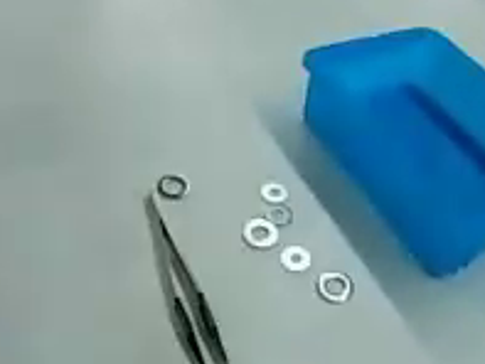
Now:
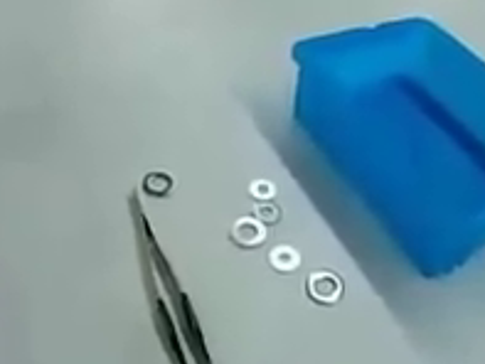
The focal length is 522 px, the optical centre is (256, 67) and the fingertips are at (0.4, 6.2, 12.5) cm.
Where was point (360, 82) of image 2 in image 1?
[369, 89]
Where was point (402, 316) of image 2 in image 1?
[409, 315]
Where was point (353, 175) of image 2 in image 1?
[362, 179]
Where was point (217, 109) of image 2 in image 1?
[229, 114]
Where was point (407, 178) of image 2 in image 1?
[415, 181]
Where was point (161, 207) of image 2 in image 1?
[176, 209]
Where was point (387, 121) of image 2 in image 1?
[395, 128]
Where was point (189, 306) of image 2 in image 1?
[205, 305]
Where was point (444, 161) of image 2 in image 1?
[449, 166]
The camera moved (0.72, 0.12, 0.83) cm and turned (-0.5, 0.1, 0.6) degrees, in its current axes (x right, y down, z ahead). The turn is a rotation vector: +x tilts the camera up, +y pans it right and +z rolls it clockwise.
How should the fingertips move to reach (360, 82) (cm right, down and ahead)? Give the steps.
Match in image 1: (369, 89)
Lens distortion: small
With the camera's turn undone = (369, 89) rotated by (0.5, -0.1, -0.6) degrees = (368, 83)
Shift in x = 368 − 360 = 8 px, too small to triangulate
Depth ≈ 37.7 cm
Right of the camera = (x − centre x) × depth / focal length = (360 − 256) × 37.7 / 522 = 7.5 cm
Down from the camera = (y − centre y) × depth / focal length = (82 − 67) × 37.7 / 522 = 1.1 cm
Offset = (right, down, depth) − fingertips = (7.5, 1.1, 37.7) − (0.4, 6.2, 12.5) = (7.1, -5.1, 25.2) cm
Would the fingertips close on that exact spot? no
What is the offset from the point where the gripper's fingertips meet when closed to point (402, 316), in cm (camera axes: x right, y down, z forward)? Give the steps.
Match in image 1: (409, 315)
Lens distortion: too large to triangulate
Depth ≈ 23.5 cm
Right of the camera ≈ 7.4 cm
Down from the camera ≈ 12.6 cm
Offset = (right, down, depth) − fingertips = (7.4, 12.6, 23.5) − (0.4, 6.2, 12.5) = (7.0, 6.4, 11.0) cm
Would the fingertips close on that exact spot? no
